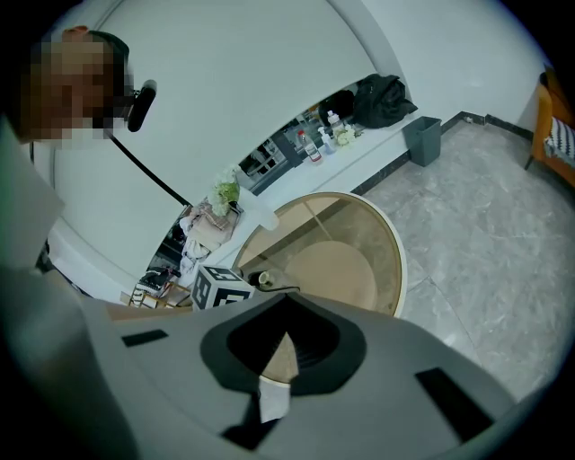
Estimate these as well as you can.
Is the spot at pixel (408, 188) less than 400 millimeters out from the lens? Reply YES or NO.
NO
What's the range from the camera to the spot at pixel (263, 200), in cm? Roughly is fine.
Around 98 centimeters.
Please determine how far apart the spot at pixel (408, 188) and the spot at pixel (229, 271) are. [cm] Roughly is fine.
Just about 111 centimeters.
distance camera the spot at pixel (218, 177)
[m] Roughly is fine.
Approximately 0.36 meters.
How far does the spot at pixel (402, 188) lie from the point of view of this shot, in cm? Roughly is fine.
I'd say 75 centimeters.
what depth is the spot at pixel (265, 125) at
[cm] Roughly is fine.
72 centimeters from the camera.
